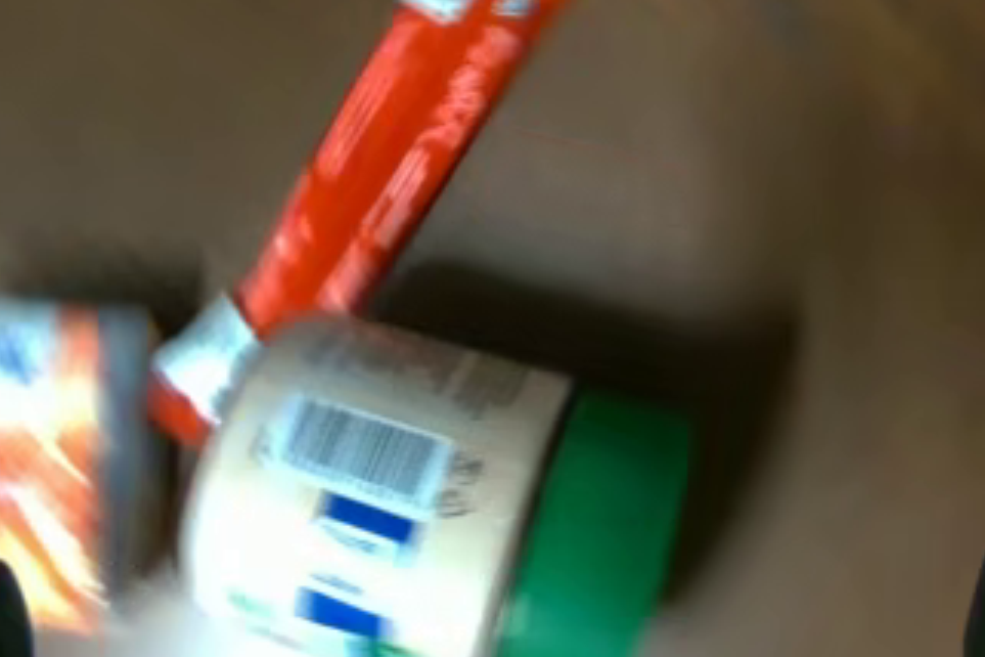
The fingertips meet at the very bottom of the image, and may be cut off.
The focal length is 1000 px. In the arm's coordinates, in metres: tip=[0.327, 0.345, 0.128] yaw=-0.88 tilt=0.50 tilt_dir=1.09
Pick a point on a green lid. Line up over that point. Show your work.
Green lid: at (618, 474)
Going straight down, the gripper lands at: (574, 502)
Error right in the image ≈ 0.007 m
Error up in the image ≈ 0.005 m
Image right, in the arm's axes = (cos(yaw), sin(yaw)) = (cos(-0.88), sin(-0.88)) = (0.637, -0.771)
Image up, in the arm's axes = (-sin(yaw), cos(yaw)) = (0.771, 0.637)
Move = error right · image right + error up · image up = 0.007 · (0.637, -0.771) + 0.005 · (0.771, 0.637) = (0.008, -0.002) m
Target = tip + move = (0.327, 0.345) + (0.008, -0.002) = (0.335, 0.343) m
Length of the move = √(0.008² + (-0.002)²) = 0.008 m
Already lined up (within 0.02 m)? 0.008 < 0.02, so yes
